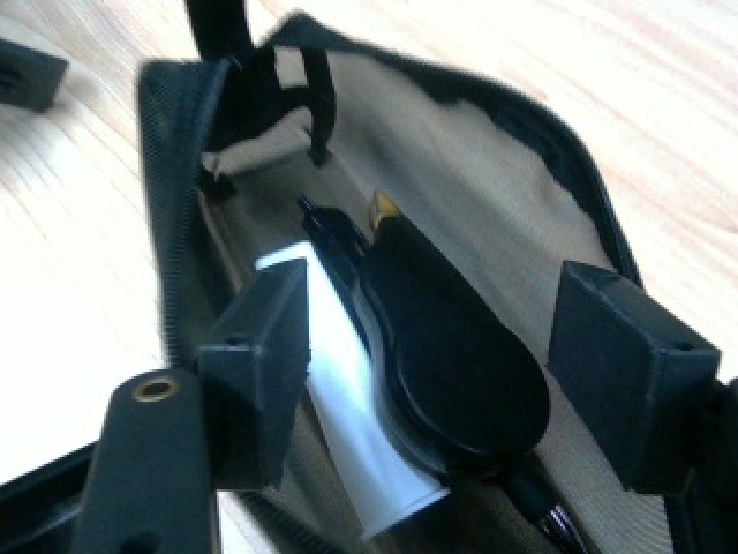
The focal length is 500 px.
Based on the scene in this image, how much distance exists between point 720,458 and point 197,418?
68 millimetres

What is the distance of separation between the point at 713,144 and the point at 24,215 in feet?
0.954

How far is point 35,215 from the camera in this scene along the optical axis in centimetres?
19.2

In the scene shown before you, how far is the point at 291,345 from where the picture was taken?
86 mm

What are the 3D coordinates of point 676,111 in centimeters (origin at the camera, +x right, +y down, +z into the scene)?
(14.5, -7.8, 23.0)

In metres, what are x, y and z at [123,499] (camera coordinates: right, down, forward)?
(-0.025, 0.022, 0.051)

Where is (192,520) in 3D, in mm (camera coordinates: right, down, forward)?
(-17, 23, 49)

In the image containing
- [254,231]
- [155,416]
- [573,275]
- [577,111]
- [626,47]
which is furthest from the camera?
[626,47]

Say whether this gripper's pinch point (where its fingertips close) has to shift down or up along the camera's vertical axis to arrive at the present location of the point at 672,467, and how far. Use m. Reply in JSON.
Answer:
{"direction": "down", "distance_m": 0.021}

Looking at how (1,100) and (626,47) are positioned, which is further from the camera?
(626,47)

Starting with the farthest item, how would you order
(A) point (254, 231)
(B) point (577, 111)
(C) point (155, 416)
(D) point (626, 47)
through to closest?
(D) point (626, 47) → (B) point (577, 111) → (A) point (254, 231) → (C) point (155, 416)

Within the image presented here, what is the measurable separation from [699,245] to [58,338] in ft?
0.787

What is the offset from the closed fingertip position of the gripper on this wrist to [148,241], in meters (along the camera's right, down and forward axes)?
(-0.094, -0.020, 0.077)

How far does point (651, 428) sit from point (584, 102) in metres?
0.200

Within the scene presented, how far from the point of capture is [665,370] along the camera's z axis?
0.068 m

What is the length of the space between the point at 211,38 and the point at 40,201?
104 millimetres

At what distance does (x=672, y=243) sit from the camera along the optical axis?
0.641 ft

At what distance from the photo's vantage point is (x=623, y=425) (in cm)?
7.5

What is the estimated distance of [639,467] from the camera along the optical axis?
0.072 meters

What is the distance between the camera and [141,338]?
17.1 centimetres

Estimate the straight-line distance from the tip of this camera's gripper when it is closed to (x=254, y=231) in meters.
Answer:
0.096

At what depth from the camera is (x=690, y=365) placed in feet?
0.220

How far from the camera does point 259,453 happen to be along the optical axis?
0.073 meters

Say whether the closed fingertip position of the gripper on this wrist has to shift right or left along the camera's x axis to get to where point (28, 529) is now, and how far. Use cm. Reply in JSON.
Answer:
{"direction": "left", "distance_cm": 5.4}

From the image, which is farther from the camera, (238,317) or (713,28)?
(713,28)

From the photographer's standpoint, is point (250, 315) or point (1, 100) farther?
point (1, 100)
